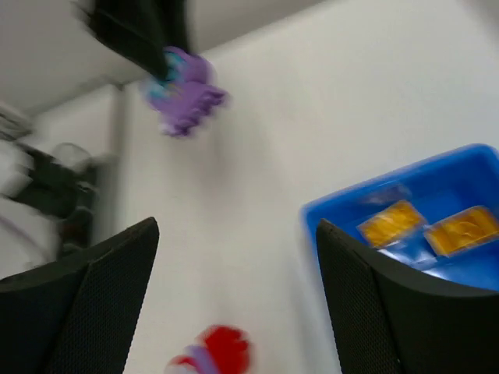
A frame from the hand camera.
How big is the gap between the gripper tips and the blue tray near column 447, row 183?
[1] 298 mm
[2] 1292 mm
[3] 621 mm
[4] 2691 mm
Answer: [1]
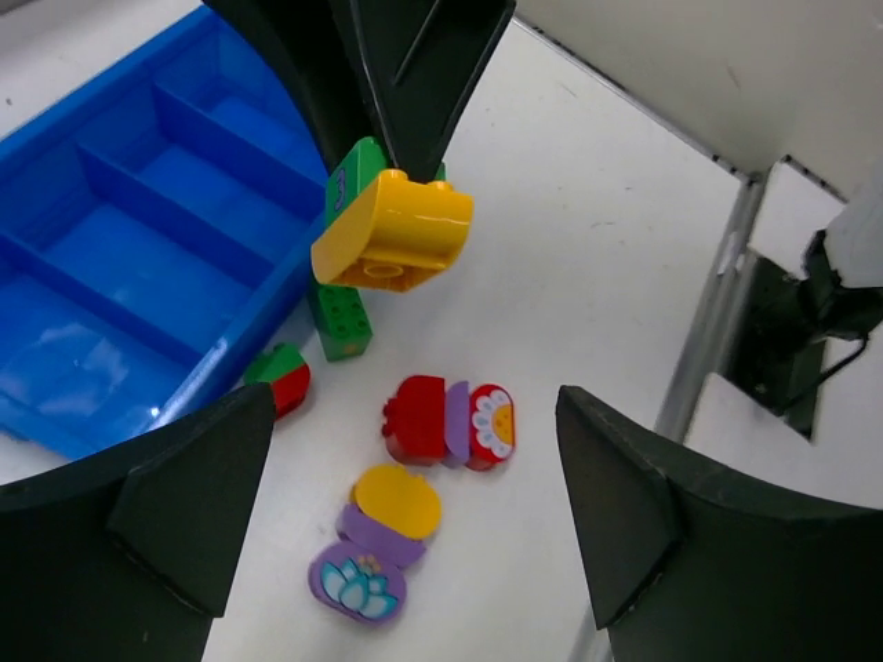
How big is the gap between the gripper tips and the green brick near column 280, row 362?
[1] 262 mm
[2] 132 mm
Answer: [1]
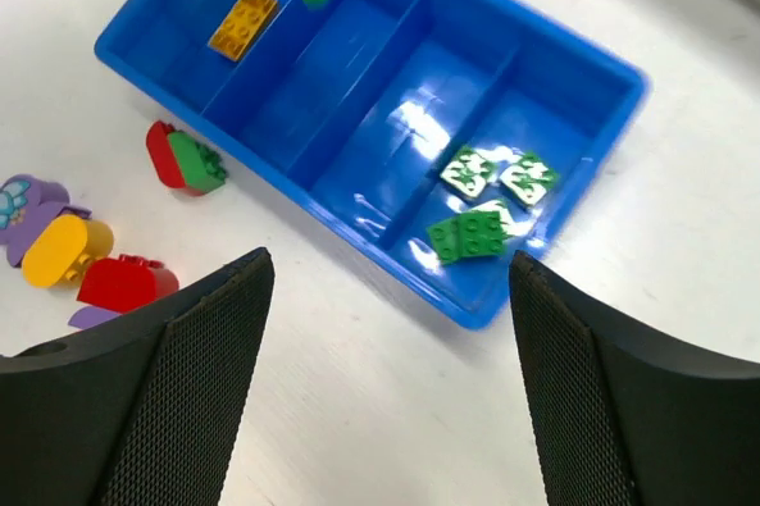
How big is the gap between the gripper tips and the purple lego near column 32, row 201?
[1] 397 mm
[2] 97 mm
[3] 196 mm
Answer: [1]
